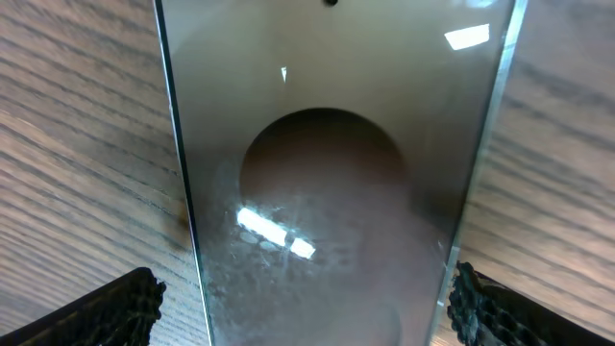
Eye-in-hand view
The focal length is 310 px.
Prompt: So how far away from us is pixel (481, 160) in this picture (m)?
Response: 0.091

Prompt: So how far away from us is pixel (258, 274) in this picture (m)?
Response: 0.111

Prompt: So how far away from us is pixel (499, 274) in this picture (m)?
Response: 0.108

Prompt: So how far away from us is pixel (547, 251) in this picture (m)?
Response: 0.103

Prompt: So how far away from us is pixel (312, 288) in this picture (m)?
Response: 0.113

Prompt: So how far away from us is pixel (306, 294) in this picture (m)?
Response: 0.114

